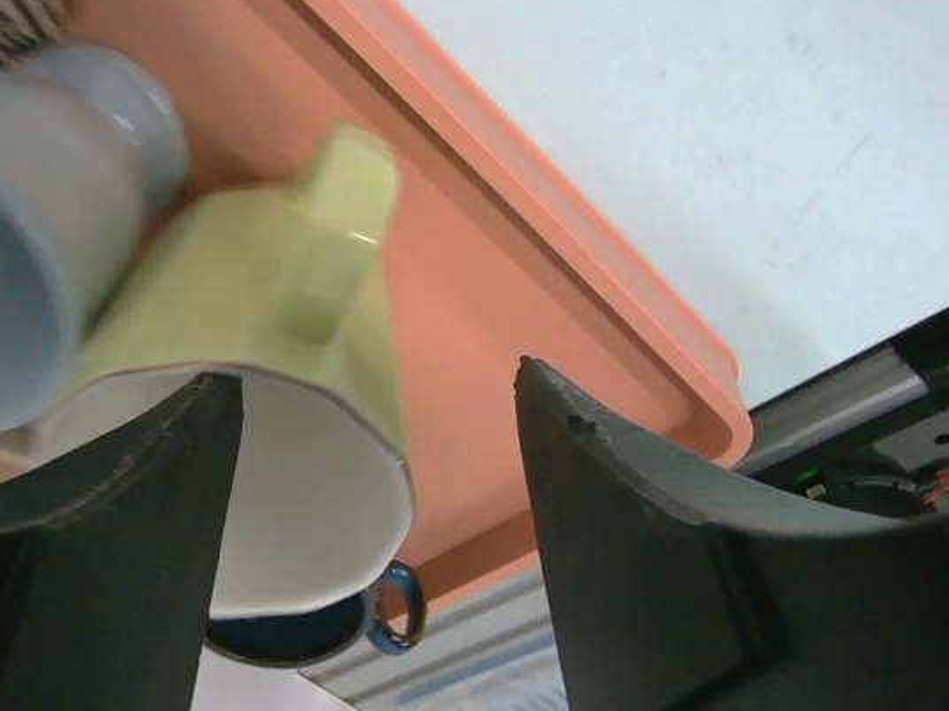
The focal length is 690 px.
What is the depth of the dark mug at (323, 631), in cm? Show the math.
Actual size ≈ 8.1 cm
Edges: (236, 660), (424, 599)
Size in pixels = √((424 − 236)² + (660 − 599)²) = 198 px
Distance = focal length × actual size / size in pixels = 690 × 8.1 / 198 = 28.2 cm
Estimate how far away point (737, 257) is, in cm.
25.2
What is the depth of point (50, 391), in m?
0.17
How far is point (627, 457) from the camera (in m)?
0.09
